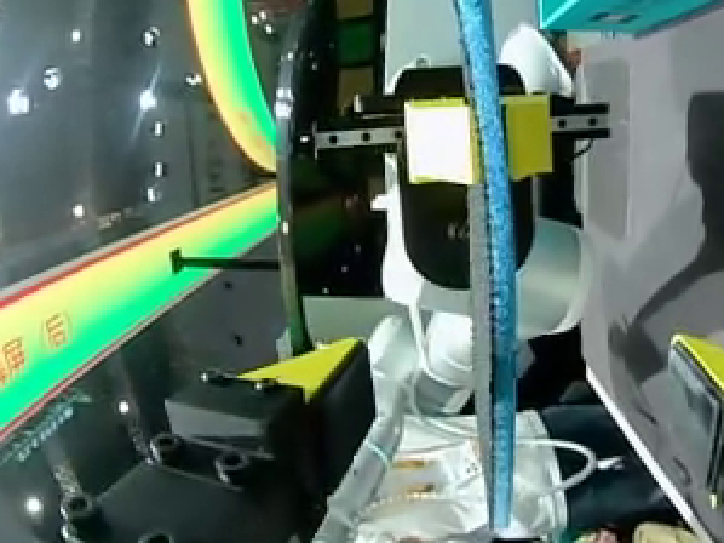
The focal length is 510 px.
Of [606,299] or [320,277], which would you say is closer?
[606,299]

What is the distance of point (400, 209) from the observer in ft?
0.843

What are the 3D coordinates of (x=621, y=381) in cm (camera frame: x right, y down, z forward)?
(41.3, 20.1, 76.9)

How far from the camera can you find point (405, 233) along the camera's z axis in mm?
260

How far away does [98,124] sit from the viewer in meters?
5.824

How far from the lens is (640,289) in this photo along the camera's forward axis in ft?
2.167

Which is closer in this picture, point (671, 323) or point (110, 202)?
point (671, 323)

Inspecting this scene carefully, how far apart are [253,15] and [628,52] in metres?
6.809

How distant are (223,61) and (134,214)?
2417mm

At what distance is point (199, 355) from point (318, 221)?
5397 mm

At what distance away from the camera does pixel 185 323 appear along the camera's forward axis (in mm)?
7421

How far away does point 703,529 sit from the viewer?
0.483 m

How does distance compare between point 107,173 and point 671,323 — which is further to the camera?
point 107,173

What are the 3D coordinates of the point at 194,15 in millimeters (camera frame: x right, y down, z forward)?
(-2602, -3366, 6448)

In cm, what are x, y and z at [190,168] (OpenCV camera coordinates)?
(-267.8, -140.1, 746.1)

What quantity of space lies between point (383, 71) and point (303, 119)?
1.660 feet

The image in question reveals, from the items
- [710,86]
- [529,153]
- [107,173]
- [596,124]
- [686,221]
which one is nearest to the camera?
[529,153]

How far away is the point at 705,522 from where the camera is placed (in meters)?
0.473

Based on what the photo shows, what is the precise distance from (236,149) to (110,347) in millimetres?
3349

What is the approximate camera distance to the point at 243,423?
8.2 cm

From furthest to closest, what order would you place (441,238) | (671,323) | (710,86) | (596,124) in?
(671,323)
(710,86)
(441,238)
(596,124)

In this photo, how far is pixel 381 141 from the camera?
0.738 feet

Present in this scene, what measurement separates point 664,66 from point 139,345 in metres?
7.004
